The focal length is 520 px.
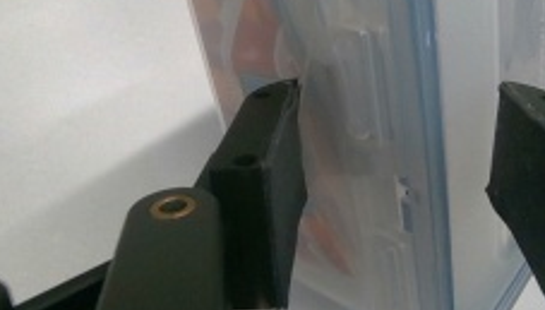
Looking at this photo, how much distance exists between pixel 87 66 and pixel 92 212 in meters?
0.050

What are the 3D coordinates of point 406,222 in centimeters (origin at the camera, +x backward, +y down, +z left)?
(-11.4, 1.5, -3.0)

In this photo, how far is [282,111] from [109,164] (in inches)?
3.08

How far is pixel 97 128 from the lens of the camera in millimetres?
165

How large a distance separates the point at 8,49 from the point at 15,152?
1.37 inches

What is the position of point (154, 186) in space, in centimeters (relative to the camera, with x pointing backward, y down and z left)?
(-16.2, 0.9, 3.4)

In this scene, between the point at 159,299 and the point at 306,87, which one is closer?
the point at 159,299

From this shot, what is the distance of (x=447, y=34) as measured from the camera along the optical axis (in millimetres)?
100

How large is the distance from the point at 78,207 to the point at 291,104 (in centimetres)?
7.6

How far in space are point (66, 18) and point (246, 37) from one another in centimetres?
7.3

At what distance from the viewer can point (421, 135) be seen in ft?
0.327

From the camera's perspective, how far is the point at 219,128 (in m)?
0.180

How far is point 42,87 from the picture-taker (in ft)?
0.543

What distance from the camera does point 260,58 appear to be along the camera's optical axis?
137mm

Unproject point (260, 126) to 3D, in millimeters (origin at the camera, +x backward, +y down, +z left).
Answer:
(-96, -5, 2)

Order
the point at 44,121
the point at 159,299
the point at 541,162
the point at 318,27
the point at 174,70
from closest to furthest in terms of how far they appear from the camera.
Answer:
1. the point at 159,299
2. the point at 541,162
3. the point at 318,27
4. the point at 44,121
5. the point at 174,70

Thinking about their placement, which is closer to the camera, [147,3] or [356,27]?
[356,27]

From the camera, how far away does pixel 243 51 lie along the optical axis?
0.143 m

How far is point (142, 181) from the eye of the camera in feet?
0.532

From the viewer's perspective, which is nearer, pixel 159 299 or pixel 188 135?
pixel 159 299

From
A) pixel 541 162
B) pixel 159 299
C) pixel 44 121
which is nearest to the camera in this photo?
pixel 159 299

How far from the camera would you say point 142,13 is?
192mm
